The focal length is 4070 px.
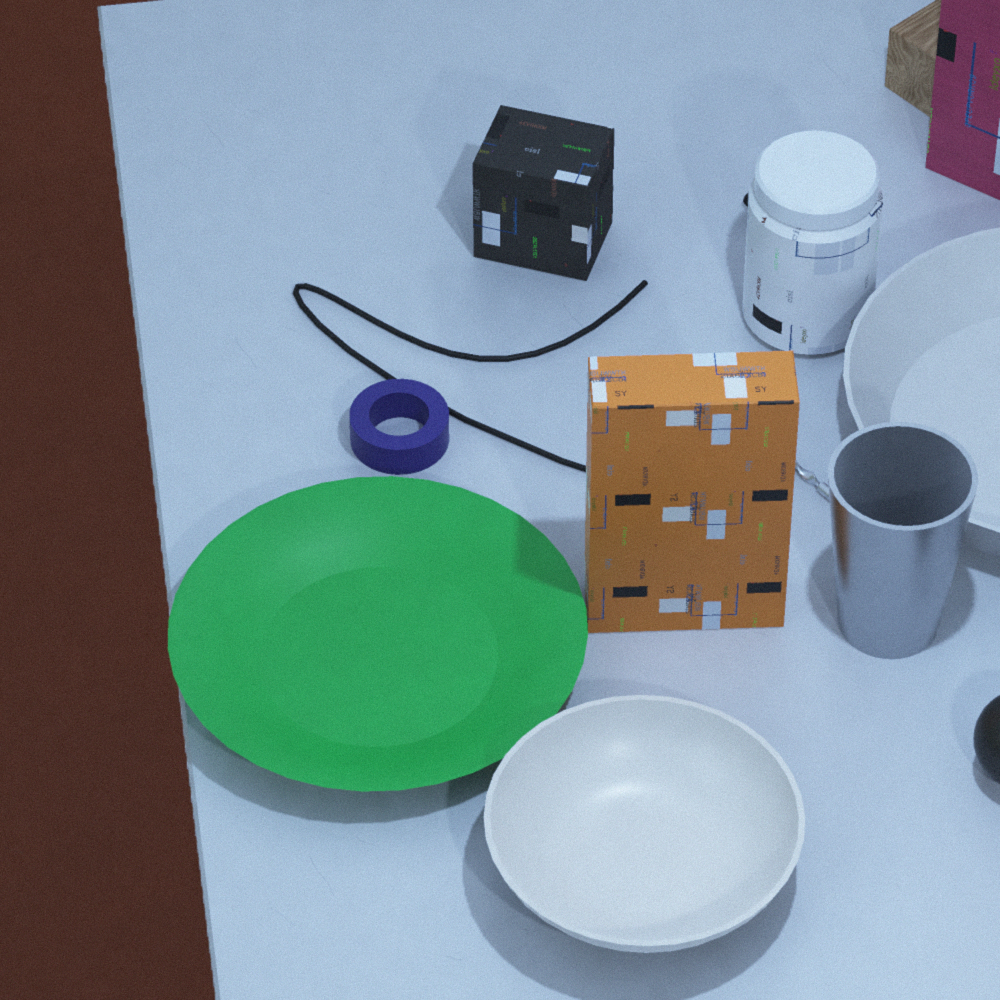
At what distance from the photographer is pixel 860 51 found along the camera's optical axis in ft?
7.822

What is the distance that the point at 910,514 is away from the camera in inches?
81.05

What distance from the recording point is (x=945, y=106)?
7.457ft

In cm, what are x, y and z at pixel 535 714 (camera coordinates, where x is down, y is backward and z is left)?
(10.6, -200.9, -1.8)

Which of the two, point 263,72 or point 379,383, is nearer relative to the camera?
point 379,383

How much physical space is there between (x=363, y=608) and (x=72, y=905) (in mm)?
810

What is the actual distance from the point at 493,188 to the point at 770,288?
165 mm

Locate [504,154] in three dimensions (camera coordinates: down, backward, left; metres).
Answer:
(-0.188, -2.217, -0.002)

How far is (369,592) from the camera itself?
6.849ft

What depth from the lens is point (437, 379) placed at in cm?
219.9

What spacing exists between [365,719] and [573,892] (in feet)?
0.491

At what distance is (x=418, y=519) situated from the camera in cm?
210.8

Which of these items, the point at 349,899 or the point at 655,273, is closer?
the point at 349,899

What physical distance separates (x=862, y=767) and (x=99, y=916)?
93.9cm

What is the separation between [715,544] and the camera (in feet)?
6.652

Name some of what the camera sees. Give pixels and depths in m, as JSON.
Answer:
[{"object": "jar", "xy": [811, 241], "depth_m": 2.143}]

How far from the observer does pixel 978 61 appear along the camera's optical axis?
2.236 m

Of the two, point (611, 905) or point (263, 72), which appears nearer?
point (611, 905)
